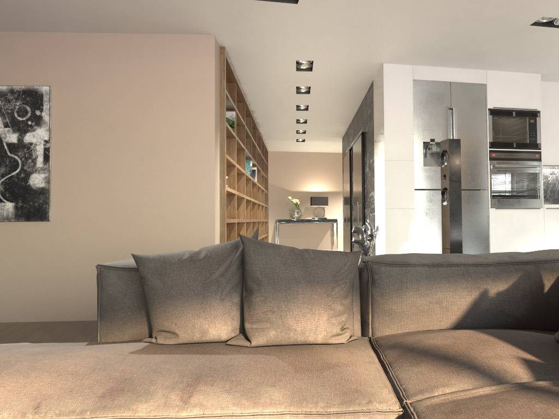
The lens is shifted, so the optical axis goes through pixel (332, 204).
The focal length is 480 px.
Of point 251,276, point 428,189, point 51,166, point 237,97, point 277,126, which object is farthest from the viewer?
point 277,126

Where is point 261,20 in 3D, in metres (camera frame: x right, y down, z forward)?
(-0.59, -1.52, 3.97)

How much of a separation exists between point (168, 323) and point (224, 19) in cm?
301

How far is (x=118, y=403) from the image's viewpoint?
1.19m

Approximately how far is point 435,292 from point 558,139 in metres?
4.72

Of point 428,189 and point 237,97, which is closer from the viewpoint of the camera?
point 428,189

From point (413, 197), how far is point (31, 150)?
11.8 ft

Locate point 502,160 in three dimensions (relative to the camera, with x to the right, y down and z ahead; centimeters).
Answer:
(190, -50, 537)

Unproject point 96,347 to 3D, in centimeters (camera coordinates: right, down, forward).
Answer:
(-79, 48, 162)

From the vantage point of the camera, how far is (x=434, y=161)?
529 centimetres

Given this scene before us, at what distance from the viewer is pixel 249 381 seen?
4.26ft

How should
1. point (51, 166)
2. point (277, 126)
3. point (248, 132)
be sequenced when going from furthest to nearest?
1. point (277, 126)
2. point (248, 132)
3. point (51, 166)

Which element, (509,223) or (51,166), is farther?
(509,223)

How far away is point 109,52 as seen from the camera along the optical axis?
13.8 feet

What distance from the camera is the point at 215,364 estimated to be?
1.41 m

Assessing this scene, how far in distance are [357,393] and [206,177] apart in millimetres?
3278

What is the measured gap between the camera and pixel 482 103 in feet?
17.5

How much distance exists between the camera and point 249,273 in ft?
5.49

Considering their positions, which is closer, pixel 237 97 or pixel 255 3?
pixel 255 3

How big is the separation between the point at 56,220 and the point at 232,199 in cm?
182

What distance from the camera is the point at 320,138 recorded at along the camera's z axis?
383 inches

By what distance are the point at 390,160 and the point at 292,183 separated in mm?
6680

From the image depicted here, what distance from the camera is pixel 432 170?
17.0 feet
